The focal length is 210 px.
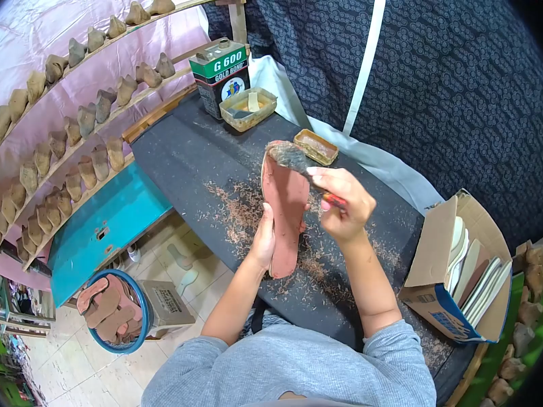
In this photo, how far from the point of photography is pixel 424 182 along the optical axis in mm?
633

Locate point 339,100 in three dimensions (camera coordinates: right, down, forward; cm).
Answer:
(23.6, -34.7, 61.8)

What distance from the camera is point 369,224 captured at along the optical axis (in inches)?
20.62

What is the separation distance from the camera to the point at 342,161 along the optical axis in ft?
1.932

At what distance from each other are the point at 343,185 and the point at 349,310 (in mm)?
355

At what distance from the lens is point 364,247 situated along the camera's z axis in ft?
0.897

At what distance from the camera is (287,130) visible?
0.655 m

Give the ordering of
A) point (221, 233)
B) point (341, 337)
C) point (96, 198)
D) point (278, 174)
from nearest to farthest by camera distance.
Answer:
point (278, 174) → point (341, 337) → point (221, 233) → point (96, 198)

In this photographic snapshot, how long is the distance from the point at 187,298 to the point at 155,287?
0.282 m

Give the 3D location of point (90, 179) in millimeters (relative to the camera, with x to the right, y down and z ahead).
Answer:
(-668, -86, 554)

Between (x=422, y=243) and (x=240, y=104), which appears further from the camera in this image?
(x=240, y=104)

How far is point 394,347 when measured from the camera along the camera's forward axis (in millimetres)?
209

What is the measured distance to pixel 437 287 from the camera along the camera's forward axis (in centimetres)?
28.6

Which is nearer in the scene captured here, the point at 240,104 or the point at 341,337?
the point at 341,337

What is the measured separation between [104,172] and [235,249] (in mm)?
581

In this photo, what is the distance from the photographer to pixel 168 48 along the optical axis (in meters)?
0.828

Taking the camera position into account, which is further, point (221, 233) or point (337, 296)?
point (221, 233)

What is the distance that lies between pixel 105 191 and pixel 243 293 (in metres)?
0.967

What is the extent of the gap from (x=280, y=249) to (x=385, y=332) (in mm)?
234

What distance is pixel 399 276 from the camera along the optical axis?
45.8cm

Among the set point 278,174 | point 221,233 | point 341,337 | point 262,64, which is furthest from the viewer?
point 262,64

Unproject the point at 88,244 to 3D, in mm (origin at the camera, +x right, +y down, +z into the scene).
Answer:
(-899, 210, 719)

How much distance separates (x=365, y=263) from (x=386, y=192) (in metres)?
0.358
